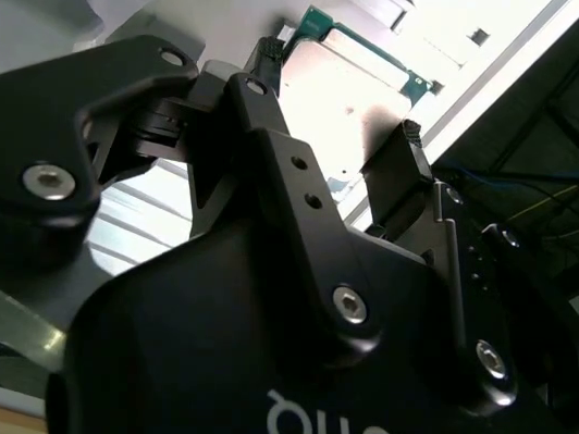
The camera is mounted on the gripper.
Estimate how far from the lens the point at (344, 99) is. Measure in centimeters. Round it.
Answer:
Roughly 15 cm.
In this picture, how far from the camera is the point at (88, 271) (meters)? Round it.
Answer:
It's 0.07 m away.
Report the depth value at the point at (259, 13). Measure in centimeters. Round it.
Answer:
It's about 25 cm away.
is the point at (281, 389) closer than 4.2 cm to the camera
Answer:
Nope
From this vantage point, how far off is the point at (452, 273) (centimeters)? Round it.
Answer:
About 9 cm.
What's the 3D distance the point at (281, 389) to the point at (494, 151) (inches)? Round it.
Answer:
Straight line: 53 in.
